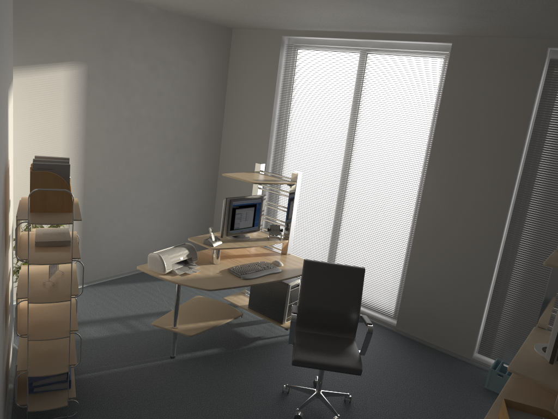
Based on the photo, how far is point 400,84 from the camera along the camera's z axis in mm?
4997

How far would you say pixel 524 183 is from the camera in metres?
4.29

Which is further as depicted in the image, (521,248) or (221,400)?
(521,248)

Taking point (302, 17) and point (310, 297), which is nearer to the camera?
point (310, 297)

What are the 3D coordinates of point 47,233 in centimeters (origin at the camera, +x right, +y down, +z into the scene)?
(-158, 16, 329)

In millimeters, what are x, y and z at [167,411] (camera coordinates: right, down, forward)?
(-797, 1433, 3438)

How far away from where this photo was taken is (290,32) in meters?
5.54

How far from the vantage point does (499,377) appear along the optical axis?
4.18 m

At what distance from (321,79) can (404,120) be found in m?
1.06

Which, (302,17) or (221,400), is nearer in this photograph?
(221,400)

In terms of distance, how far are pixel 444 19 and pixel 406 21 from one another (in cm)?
37

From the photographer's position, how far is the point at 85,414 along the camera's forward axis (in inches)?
130

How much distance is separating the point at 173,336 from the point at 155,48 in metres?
3.08

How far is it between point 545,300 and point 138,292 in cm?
389

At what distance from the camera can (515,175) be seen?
426 cm

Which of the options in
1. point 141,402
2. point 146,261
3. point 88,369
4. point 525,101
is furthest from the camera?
point 146,261

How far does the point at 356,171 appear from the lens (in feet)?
17.3

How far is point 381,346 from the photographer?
4.77 meters

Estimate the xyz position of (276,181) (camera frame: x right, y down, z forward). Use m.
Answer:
(-0.03, -0.27, 4.57)

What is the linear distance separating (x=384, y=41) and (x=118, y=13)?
8.85 ft

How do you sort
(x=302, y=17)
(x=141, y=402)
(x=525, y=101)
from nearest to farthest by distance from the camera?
(x=141, y=402)
(x=525, y=101)
(x=302, y=17)

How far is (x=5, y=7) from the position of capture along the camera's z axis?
271 centimetres

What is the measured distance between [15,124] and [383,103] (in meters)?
3.58
